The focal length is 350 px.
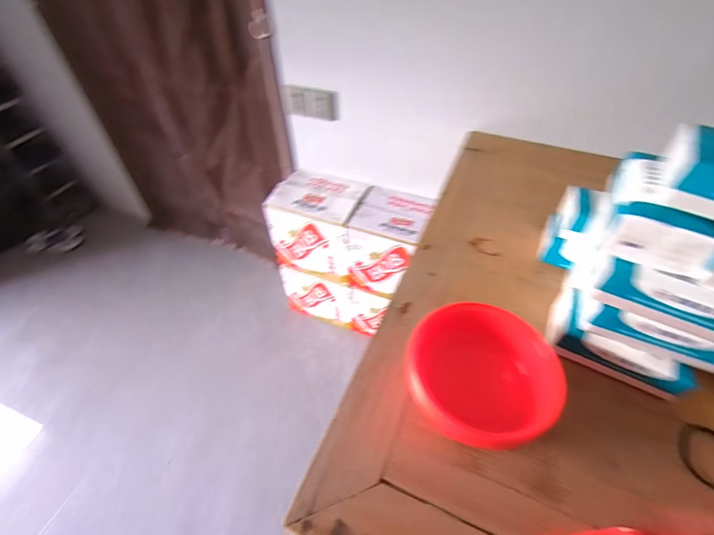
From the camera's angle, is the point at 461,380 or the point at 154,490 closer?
the point at 461,380

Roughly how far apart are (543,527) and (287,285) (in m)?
1.241

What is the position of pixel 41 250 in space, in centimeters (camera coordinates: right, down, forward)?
(-180.9, -9.9, 201.4)

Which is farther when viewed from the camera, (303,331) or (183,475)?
(303,331)

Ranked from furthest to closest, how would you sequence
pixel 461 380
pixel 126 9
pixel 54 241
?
pixel 54 241, pixel 126 9, pixel 461 380

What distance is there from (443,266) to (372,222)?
50.2 centimetres

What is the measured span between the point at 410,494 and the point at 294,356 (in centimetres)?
112.2

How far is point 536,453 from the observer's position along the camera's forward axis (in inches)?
16.92

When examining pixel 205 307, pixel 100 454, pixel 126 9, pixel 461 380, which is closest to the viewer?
pixel 461 380

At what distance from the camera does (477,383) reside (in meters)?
0.415

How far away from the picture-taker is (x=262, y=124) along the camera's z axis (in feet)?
4.035

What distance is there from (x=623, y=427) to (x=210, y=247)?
1.931 meters

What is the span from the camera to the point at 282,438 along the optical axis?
1.286 meters

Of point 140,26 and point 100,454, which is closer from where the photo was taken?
point 140,26

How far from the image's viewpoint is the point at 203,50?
3.659ft

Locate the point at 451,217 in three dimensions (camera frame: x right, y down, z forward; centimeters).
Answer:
(18.7, -9.9, 69.9)

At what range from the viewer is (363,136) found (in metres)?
1.169

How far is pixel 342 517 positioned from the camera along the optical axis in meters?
0.381

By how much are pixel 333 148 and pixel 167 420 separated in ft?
3.856

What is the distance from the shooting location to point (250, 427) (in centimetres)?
130.9

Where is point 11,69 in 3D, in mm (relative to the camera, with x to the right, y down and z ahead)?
(-1606, -924, 1633)

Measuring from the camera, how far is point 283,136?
1.249 m

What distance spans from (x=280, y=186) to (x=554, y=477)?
1132 millimetres
